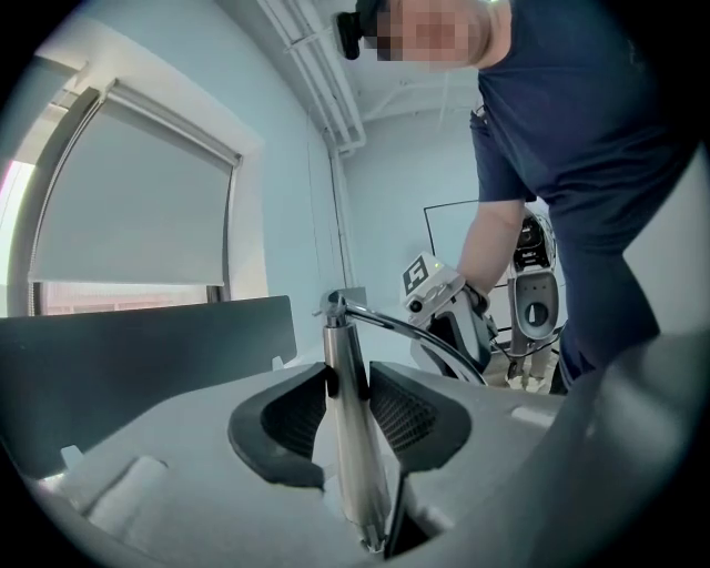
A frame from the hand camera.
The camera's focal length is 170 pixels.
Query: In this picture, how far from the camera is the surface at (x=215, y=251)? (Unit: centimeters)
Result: Approximately 58.4 centimeters.
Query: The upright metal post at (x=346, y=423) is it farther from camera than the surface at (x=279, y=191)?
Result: no
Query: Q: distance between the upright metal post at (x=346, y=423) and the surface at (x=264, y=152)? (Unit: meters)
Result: About 0.986 meters apart.
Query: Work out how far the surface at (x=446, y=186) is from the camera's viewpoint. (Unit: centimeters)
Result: Roughly 160.4 centimeters from the viewpoint.
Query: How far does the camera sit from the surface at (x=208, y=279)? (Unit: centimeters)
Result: Approximately 54.5 centimeters.
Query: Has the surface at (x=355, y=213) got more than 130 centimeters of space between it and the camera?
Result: yes
